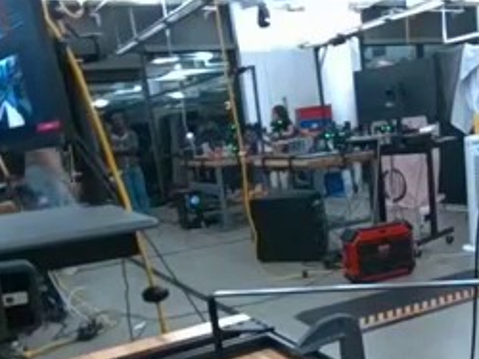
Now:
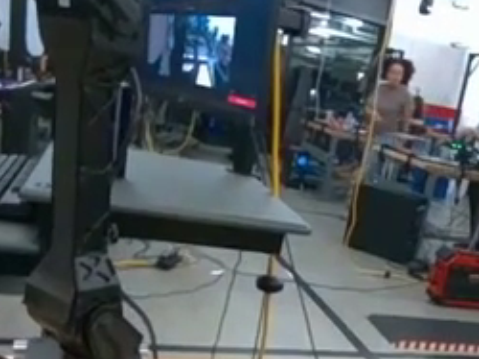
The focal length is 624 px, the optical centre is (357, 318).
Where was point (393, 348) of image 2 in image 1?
hidden
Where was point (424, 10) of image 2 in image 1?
[263, 23]
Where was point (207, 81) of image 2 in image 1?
[18, 121]
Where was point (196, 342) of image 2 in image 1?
out of view
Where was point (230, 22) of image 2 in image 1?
[14, 58]
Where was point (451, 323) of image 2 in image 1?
[374, 296]
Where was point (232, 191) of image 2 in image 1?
[85, 217]
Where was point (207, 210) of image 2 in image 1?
[56, 234]
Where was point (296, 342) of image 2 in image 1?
out of view
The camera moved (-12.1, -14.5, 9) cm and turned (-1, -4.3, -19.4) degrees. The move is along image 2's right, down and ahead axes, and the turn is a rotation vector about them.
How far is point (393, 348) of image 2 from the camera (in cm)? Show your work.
In image 1: hidden, so can't triangulate
Depth by eye ≈ 334.9 cm
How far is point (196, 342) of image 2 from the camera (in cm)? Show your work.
In image 1: out of view, so can't triangulate
Depth by eye ≈ 283.8 cm
